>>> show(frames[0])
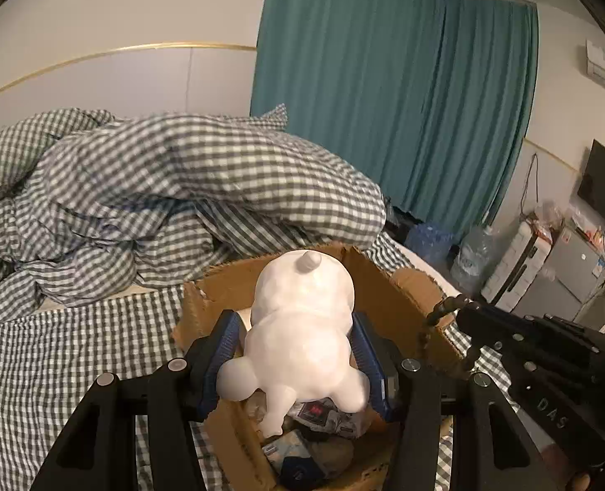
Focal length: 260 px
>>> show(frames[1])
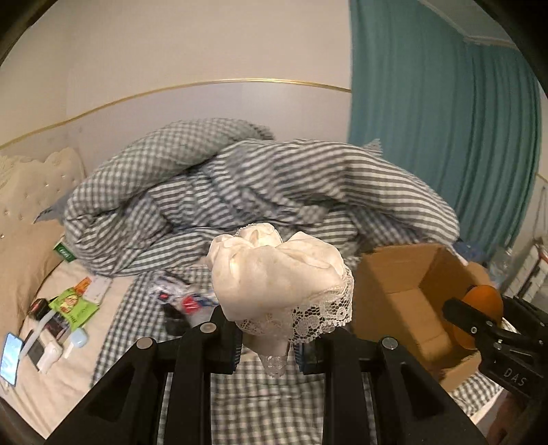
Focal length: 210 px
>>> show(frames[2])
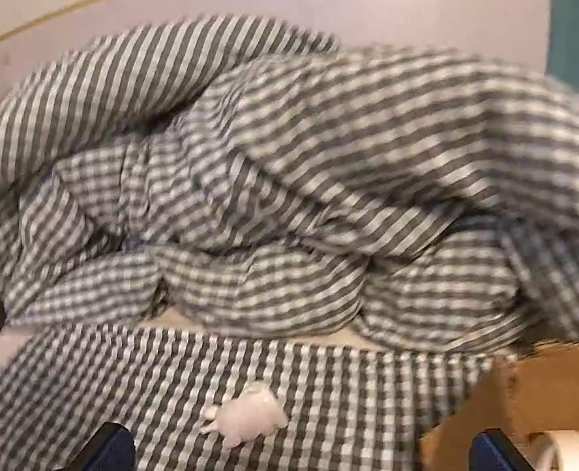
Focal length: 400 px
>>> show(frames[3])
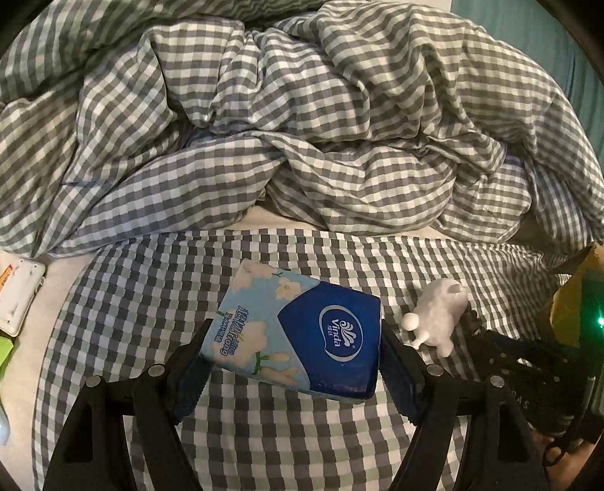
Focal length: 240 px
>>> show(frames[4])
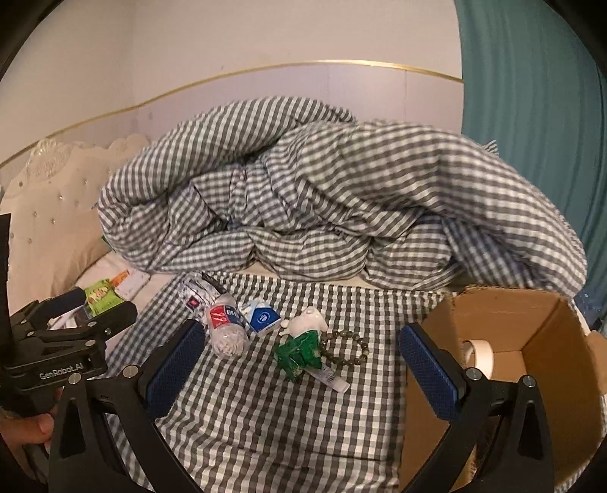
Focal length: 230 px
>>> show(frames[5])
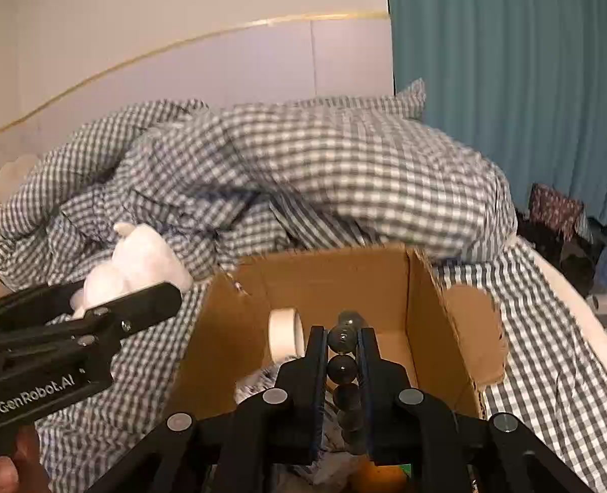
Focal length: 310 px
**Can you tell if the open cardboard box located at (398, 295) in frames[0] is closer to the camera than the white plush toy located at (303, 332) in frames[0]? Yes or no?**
no

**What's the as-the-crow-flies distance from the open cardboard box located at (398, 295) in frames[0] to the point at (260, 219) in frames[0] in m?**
0.237 m

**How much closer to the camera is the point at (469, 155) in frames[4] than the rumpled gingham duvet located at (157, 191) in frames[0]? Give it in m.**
0.094 m

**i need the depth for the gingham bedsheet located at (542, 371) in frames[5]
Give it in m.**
0.298 m

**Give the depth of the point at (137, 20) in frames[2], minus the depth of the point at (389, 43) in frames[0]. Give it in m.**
-0.207 m

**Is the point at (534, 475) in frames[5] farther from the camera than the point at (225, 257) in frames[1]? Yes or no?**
no

